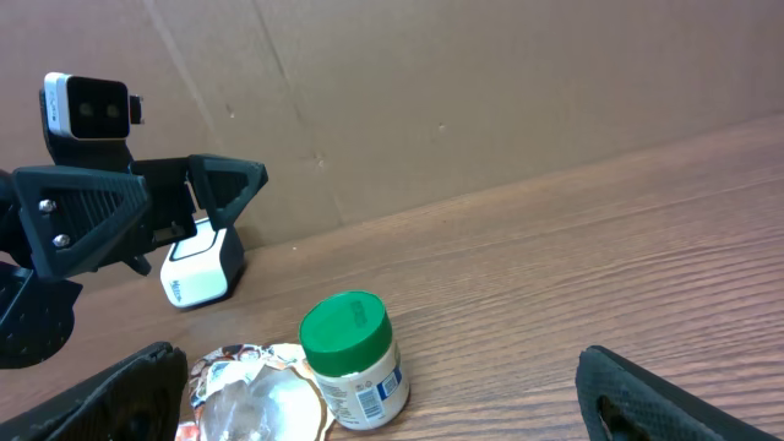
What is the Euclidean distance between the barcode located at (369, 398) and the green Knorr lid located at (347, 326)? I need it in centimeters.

5.3 centimeters

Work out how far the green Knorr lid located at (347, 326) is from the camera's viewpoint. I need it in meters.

0.284 meters

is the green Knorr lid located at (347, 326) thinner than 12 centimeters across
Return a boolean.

True

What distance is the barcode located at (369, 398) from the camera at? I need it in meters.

0.281 meters

